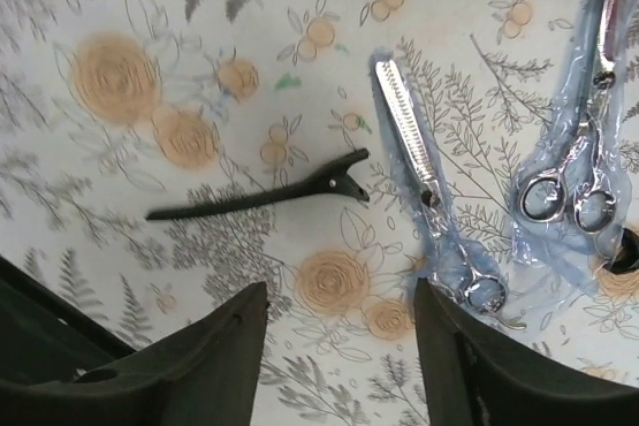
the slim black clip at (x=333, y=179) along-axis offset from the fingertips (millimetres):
85
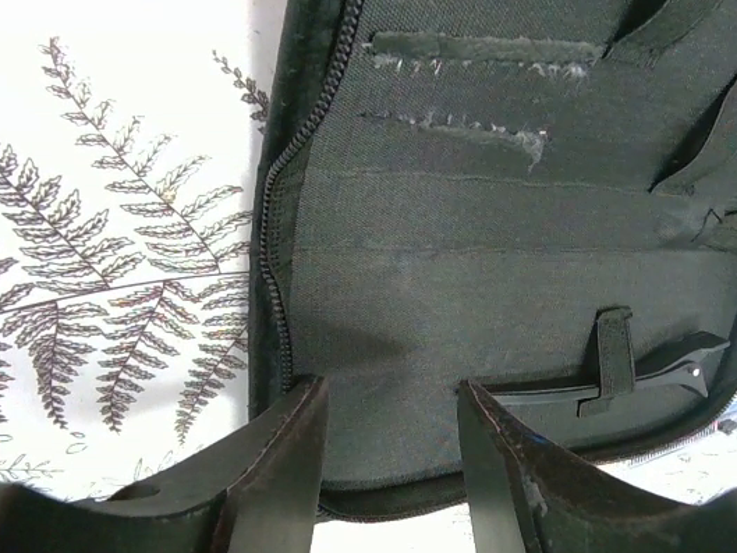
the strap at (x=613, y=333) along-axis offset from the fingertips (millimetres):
43
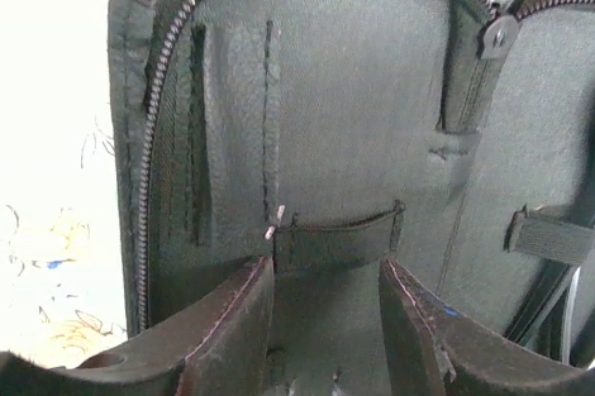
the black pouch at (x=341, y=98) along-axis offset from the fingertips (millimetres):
31
